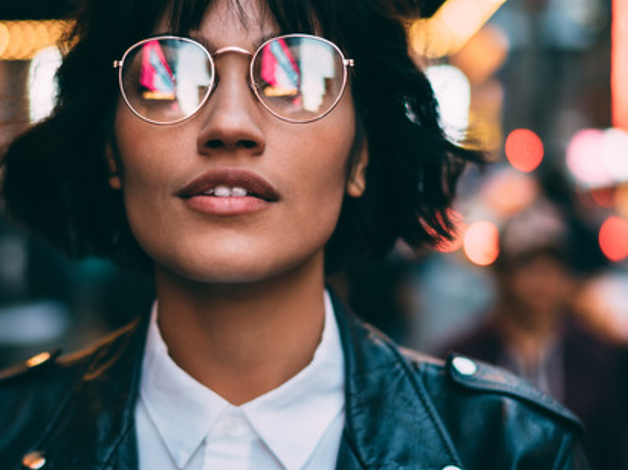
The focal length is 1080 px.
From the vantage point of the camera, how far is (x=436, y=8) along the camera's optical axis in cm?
259

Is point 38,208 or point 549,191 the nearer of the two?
point 38,208

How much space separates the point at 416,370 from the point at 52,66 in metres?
0.88

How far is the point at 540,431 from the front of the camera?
5.65 ft

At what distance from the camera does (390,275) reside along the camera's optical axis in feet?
17.6

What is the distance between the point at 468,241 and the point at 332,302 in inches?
588

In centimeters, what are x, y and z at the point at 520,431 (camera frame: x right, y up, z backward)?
(32, -30, -171)

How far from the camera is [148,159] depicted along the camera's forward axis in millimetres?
1665

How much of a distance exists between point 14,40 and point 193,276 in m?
14.7

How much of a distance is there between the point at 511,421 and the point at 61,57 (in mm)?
1007

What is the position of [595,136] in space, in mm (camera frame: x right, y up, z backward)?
(6455, 2273, -25547)

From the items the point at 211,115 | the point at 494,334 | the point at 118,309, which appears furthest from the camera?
the point at 118,309

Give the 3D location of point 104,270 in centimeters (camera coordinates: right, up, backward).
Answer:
(-159, -27, -815)

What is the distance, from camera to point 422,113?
1.96 metres

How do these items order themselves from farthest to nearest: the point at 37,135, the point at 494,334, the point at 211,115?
the point at 494,334, the point at 37,135, the point at 211,115

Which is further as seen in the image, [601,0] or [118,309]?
[601,0]

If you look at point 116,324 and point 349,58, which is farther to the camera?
point 116,324

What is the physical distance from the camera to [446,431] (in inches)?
69.0

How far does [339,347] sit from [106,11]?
695mm

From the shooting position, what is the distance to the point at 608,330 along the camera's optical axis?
644 centimetres

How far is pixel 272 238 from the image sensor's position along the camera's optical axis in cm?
165

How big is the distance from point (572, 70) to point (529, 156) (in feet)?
38.9

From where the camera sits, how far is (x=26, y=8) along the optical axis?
11.8 meters
